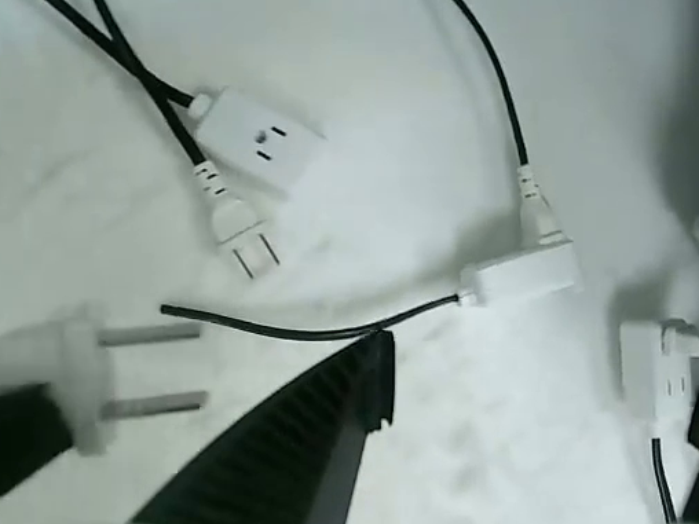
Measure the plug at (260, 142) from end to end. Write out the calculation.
True span ≈ 5.2 cm
Opposite edges: (188, 108), (307, 164)
Apparent span = √((307 − 188)² + (164 − 108)²) = 132 px
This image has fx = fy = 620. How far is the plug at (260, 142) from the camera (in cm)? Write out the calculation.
Depth = focal length × true span / apparent span = 620 × 5.2 / 132 = 24.4 cm
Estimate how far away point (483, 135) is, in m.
0.30
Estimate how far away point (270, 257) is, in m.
0.27
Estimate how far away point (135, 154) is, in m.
0.27
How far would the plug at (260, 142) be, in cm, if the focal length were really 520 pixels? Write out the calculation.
Depth = focal length × true span / apparent span = 520 × 5.2 / 132 = 20.5 cm
